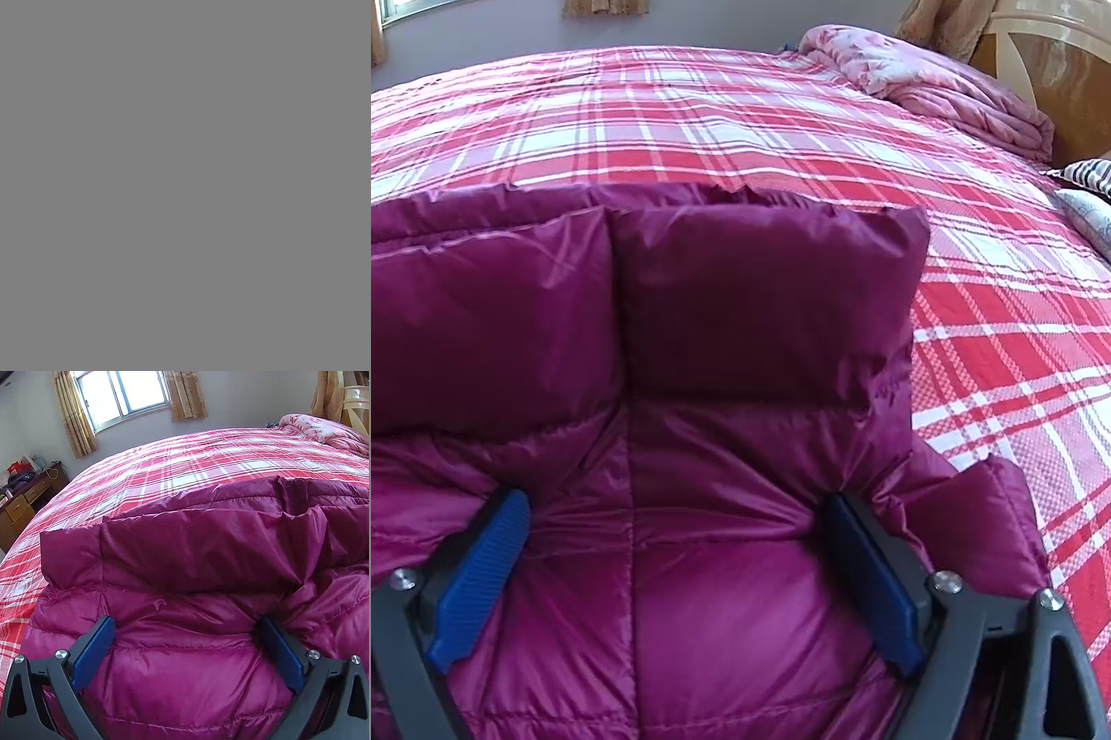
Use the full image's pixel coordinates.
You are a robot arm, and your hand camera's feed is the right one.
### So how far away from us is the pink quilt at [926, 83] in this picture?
25.2 in.

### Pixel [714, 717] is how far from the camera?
2.8 in.

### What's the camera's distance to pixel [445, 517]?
3.5 in.

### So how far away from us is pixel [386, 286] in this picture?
3.0 in.

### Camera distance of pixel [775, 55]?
38.4 in.

